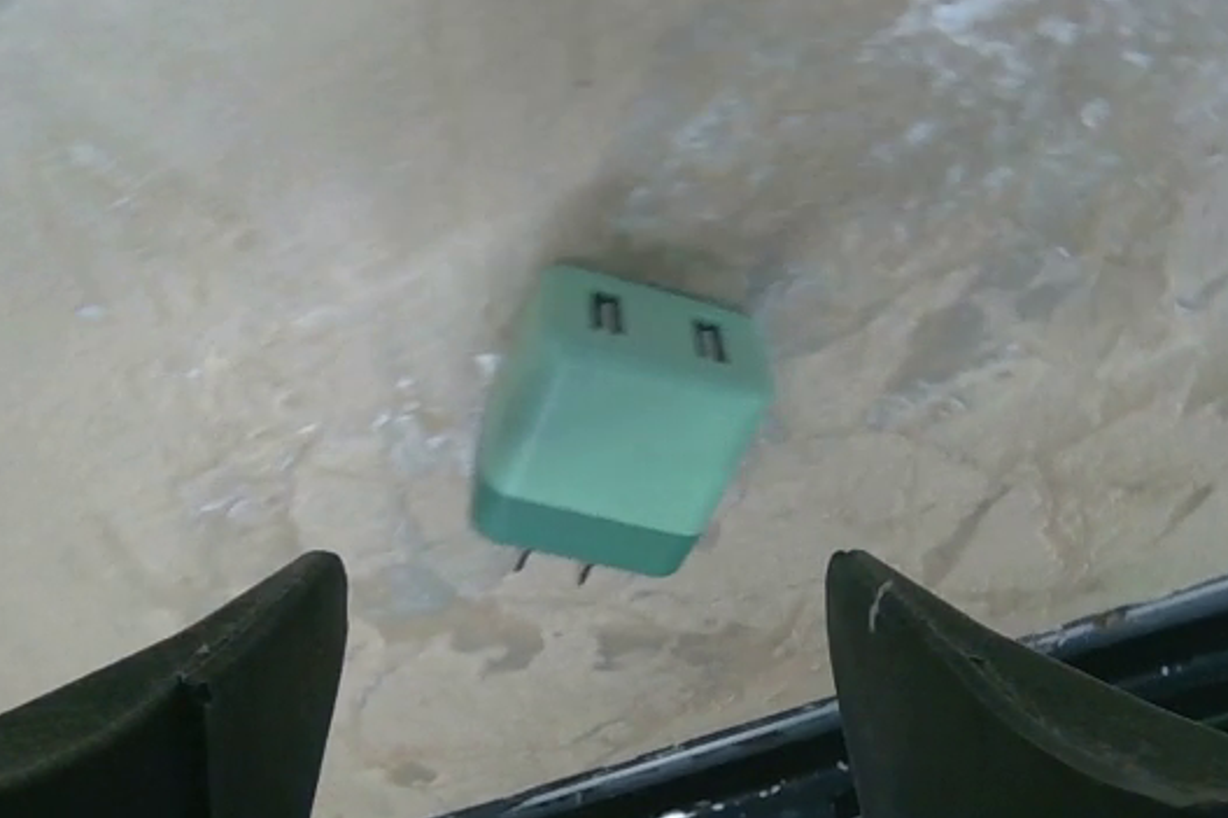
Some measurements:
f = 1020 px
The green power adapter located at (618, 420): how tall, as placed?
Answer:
It's 27 mm tall.
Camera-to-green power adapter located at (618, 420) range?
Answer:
The camera is 162 mm from the green power adapter located at (618, 420).
